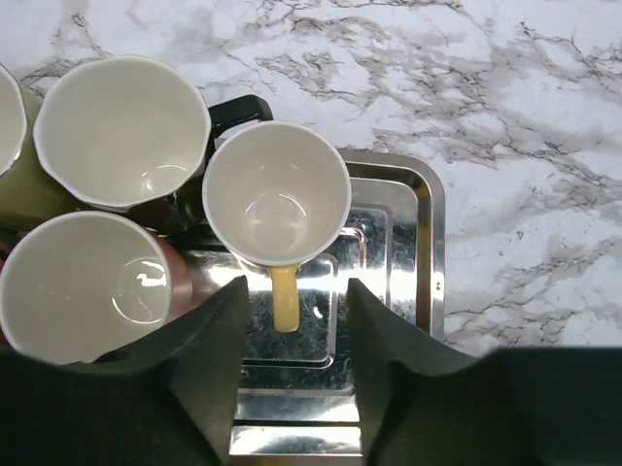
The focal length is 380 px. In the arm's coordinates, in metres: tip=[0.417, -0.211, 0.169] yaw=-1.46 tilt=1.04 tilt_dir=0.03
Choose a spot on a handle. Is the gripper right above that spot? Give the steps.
Handle: at (284, 276)
Going straight down, the gripper lands at: (287, 290)
Error right in the image ≈ -0.002 m
Error up in the image ≈ 0.007 m
Image right, in the arm's axes = (cos(yaw), sin(yaw)) = (cos(-1.46), sin(-1.46)) = (0.111, -0.994)
Image up, in the arm's axes = (-sin(yaw), cos(yaw)) = (0.994, 0.111)
Move = error right × image right + error up × image up = -0.002 × (0.111, -0.994) + 0.007 × (0.994, 0.111) = (0.007, 0.003) m
Target = tip + move = (0.417, -0.211) + (0.007, 0.003) = (0.424, -0.208) m
Length of the move = √(0.007² + 0.003²) = 0.008 m
Lined up (within 0.02 m)? 0.008 < 0.02, so yes
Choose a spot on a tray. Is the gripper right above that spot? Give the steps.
Tray: at (296, 408)
Going straight down, the gripper lands at: (287, 290)
Error right in the image ≈ 0.013 m
Error up in the image ≈ -0.087 m
Image right, in the arm's axes = (cos(yaw), sin(yaw)) = (cos(-1.46), sin(-1.46)) = (0.111, -0.994)
Image up, in the arm's axes = (-sin(yaw), cos(yaw)) = (0.994, 0.111)
Move = error right × image right + error up × image up = 0.013 × (0.111, -0.994) + (-0.087) × (0.994, 0.111) = (-0.085, -0.023) m
Target = tip + move = (0.417, -0.211) + (-0.085, -0.023) = (0.332, -0.234) m
Length of the move = √((-0.085)² + (-0.023)²) = 0.088 m
Lined up (within 0.02 m)? 0.088 ≥ 0.02, so no
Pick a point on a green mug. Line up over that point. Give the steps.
Green mug: at (33, 198)
Going straight down, the gripper lands at: (287, 290)
Error right in the image ≈ -0.137 m
Error up in the image ≈ 0.049 m
Image right, in the arm's axes = (cos(yaw), sin(yaw)) = (cos(-1.46), sin(-1.46)) = (0.111, -0.994)
Image up, in the arm's axes = (-sin(yaw), cos(yaw)) = (0.994, 0.111)
Move = error right × image right + error up × image up = -0.137 × (0.111, -0.994) + 0.049 × (0.994, 0.111) = (0.033, 0.142) m
Target = tip + move = (0.417, -0.211) + (0.033, 0.142) = (0.450, -0.069) m
Length of the move = √(0.033² + 0.142²) = 0.146 m
Lined up before moving (within 0.02 m)? 0.146 ≥ 0.02, so no
